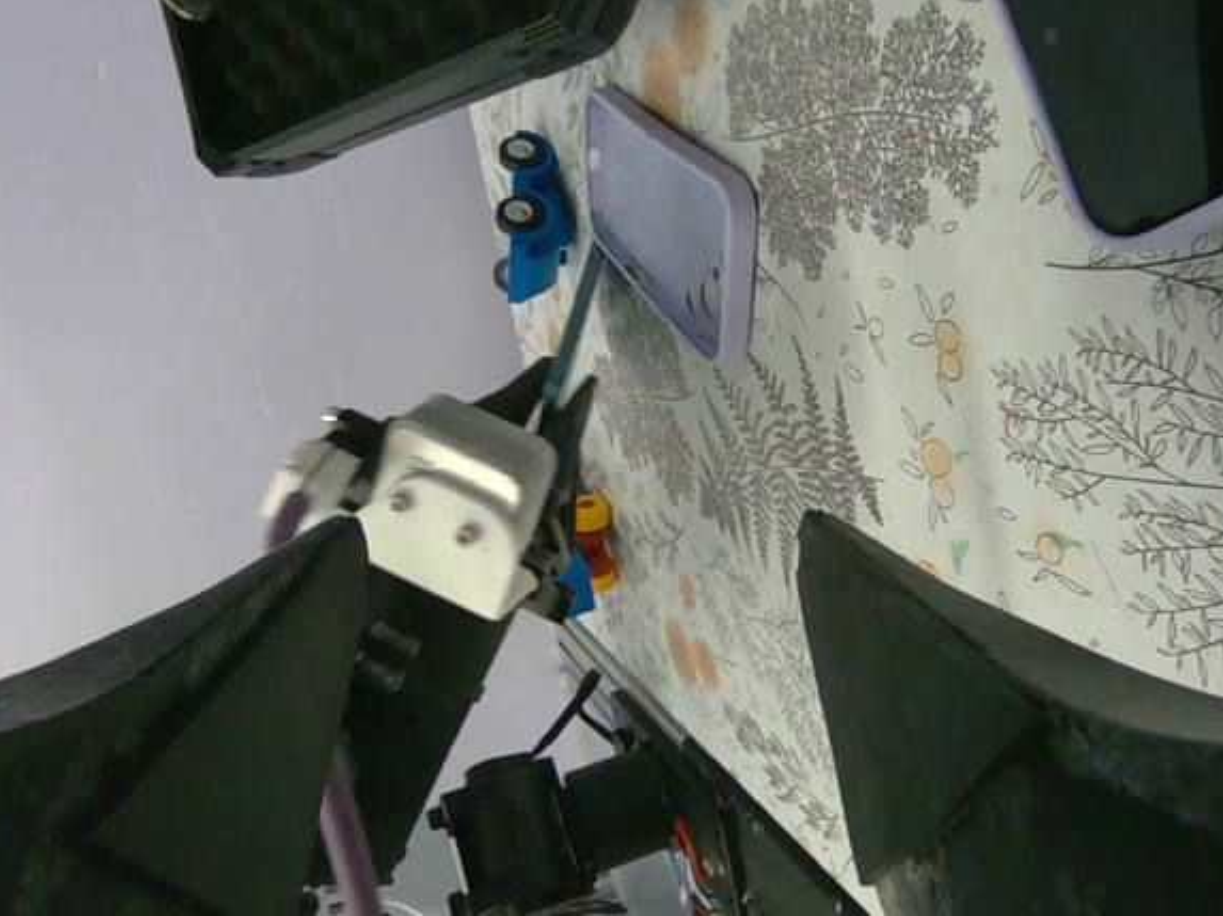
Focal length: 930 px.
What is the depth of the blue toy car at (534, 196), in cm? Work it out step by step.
True span ≈ 9.5 cm
Edge pixels: (531, 298), (537, 136)
Apparent span = √((537 - 531)² + (298 - 136)²) = 162 px
Distance = focal length · true span / apparent span = 930 · 9.5 / 162 = 54.5 cm
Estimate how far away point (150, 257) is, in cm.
76.7
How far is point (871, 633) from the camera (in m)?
0.108
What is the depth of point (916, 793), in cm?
9.4
